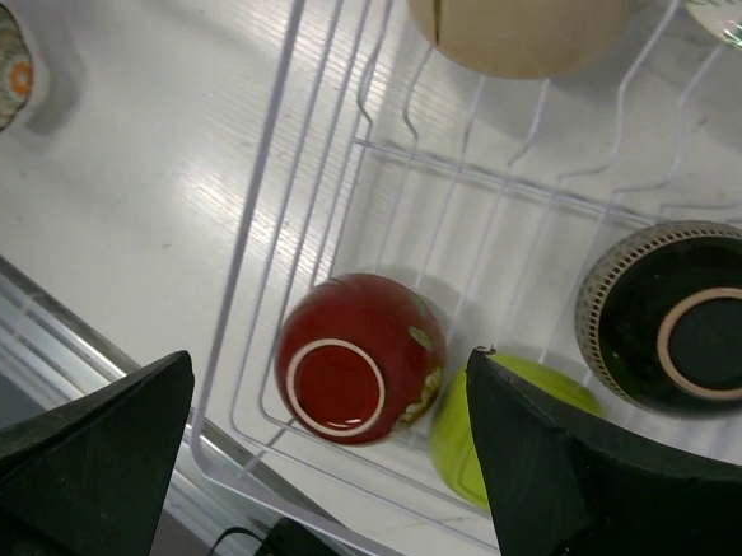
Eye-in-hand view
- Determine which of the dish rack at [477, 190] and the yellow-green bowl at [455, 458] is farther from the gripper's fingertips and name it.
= dish rack
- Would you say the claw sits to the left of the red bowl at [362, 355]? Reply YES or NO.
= YES.
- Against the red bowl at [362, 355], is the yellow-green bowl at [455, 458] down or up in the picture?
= down
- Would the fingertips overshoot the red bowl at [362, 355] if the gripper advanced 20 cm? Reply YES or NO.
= YES.
